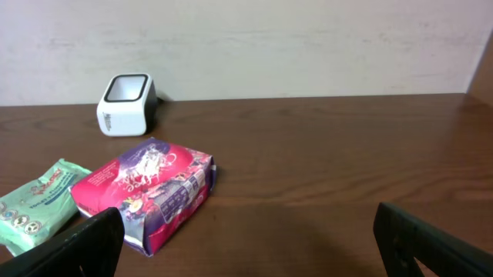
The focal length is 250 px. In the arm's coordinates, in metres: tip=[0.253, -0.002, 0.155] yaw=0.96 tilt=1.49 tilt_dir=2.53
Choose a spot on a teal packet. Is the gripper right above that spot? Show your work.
Teal packet: at (38, 207)
Going straight down, the gripper lands: below the picture
Error right in the picture ≈ -0.234 m
Error up in the picture ≈ 0.134 m
Picture right, in the arm's axes = (cos(yaw), sin(yaw)) = (cos(0.96), sin(0.96)) = (0.574, 0.819)
Picture up, in the arm's axes = (-sin(yaw), cos(yaw)) = (-0.819, 0.574)
Move = error right × picture right + error up × picture up = -0.234 × (0.574, 0.819) + 0.134 × (-0.819, 0.574) = (-0.244, -0.115) m
New position = tip + move = (0.253, -0.002) + (-0.244, -0.115) = (0.009, -0.117) m
Distance to move = √((-0.244)² + (-0.115)²) = 0.270 m
Lined up (within 0.02 m)? 0.270 ≥ 0.02, so no
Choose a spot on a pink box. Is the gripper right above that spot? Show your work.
Pink box: at (155, 183)
Going straight down, the gripper lands: below the picture
Error right in the picture ≈ -0.105 m
Error up in the picture ≈ 0.152 m
Picture right, in the arm's axes = (cos(yaw), sin(yaw)) = (cos(0.96), sin(0.96)) = (0.574, 0.819)
Picture up, in the arm's axes = (-sin(yaw), cos(yaw)) = (-0.819, 0.574)
Move = error right × picture right + error up × picture up = -0.105 × (0.574, 0.819) + 0.152 × (-0.819, 0.574) = (-0.185, 0.001) m
New position = tip + move = (0.253, -0.002) + (-0.185, 0.001) = (0.068, -0.001) m
Distance to move = √((-0.185)² + 0.001²) = 0.185 m
Lined up (within 0.02 m)? 0.185 ≥ 0.02, so no
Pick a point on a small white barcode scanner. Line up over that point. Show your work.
Small white barcode scanner: at (127, 105)
Going straight down, the gripper lands: below the picture
Error right in the picture ≈ -0.214 m
Error up in the picture ≈ 0.348 m
Picture right, in the arm's axes = (cos(yaw), sin(yaw)) = (cos(0.96), sin(0.96)) = (0.574, 0.819)
Picture up, in the arm's axes = (-sin(yaw), cos(yaw)) = (-0.819, 0.574)
Move = error right × picture right + error up × picture up = -0.214 × (0.574, 0.819) + 0.348 × (-0.819, 0.574) = (-0.408, 0.024) m
New position = tip + move = (0.253, -0.002) + (-0.408, 0.024) = (-0.155, 0.022) m
Distance to move = √((-0.408)² + 0.024²) = 0.409 m
Lined up to begin with (within 0.02 m)? 0.409 ≥ 0.02, so no
